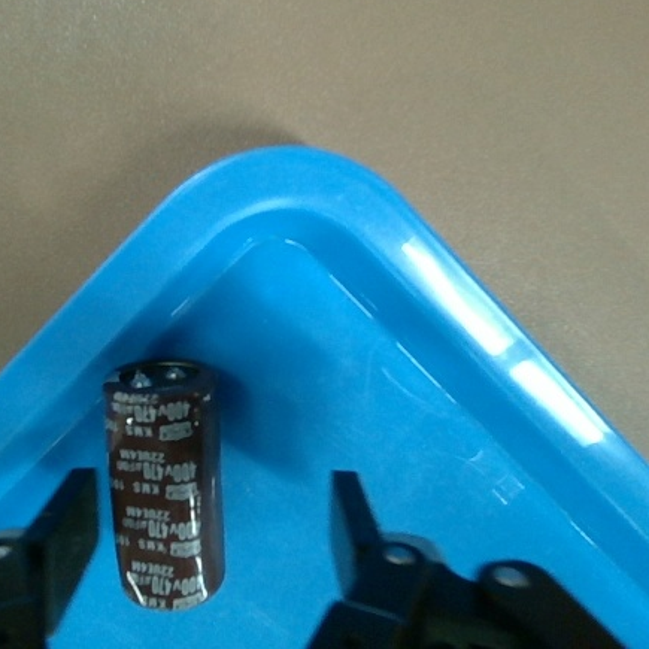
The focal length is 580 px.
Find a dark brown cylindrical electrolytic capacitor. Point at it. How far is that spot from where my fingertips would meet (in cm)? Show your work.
Where the fingertips would meet: pixel (213, 515), depth ≈ 16.4 cm
Dark brown cylindrical electrolytic capacitor: pixel (160, 406), depth ≈ 13.5 cm
Ahead = object depth - fingertip depth = 13.5 - 16.4 = -2.9 cm
Right of the fingertips ≈ -1.1 cm
Down from the fingertips ≈ -3.7 cm
Straight-line distance = sqrt(ahead^2 + right^2 + down^2) = sqrt((-2.9)^2 + (-1.1)^2 + (-3.7)^2) = 4.8 cm
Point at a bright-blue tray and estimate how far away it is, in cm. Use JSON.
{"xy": [285, 269], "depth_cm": 15.7}
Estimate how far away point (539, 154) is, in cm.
15.5
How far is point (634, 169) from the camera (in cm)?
15.7
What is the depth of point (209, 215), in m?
0.124
